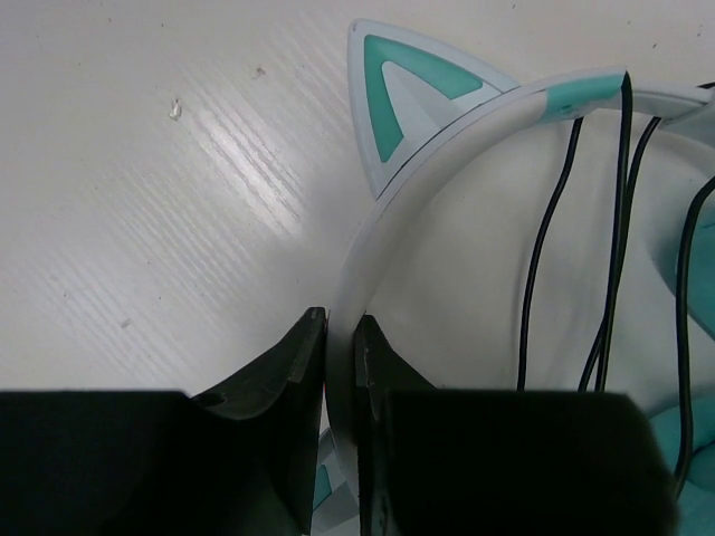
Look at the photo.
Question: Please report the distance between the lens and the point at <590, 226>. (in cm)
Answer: 17.2 cm

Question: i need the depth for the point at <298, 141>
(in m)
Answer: 0.161 m

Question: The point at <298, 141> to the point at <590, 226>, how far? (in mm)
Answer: 118 mm

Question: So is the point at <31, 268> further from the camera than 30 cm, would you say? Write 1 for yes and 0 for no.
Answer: 0

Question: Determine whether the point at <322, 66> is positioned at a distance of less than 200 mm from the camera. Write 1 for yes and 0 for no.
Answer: 1

